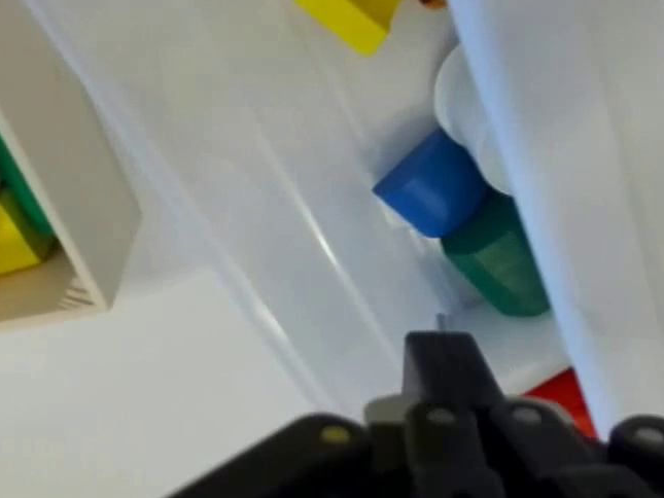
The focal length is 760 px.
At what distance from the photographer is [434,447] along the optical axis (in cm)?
11.6

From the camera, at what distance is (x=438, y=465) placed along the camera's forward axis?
0.347 ft

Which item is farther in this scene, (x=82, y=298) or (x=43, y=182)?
(x=82, y=298)

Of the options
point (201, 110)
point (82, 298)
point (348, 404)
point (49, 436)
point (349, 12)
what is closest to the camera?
point (349, 12)

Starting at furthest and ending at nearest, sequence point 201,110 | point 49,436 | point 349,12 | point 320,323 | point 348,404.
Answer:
point 49,436 → point 348,404 → point 320,323 → point 201,110 → point 349,12

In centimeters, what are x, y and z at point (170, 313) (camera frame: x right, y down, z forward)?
(-7.4, 3.0, 34.3)

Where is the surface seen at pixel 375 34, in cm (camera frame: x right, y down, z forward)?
(1.3, -6.5, 23.7)

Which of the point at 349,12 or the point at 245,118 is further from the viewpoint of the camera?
the point at 245,118

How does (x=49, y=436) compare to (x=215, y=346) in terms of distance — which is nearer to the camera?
(x=215, y=346)

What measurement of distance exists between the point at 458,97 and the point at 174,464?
0.25m

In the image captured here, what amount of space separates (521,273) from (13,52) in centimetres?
19.1

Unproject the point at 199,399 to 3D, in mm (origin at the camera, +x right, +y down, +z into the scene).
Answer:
(-67, 76, 374)

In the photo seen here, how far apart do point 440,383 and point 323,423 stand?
0.101 feet

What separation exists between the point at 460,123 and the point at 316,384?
0.492ft

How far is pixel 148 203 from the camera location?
12.23 inches

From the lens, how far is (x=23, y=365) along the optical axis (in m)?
0.36

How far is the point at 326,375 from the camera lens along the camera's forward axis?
0.36 m

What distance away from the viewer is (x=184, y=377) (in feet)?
1.20

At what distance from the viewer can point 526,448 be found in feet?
0.39

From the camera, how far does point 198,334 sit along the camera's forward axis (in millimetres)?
350

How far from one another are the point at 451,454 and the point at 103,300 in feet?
0.59

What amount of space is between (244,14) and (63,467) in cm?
27.3

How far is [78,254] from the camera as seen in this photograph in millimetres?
251
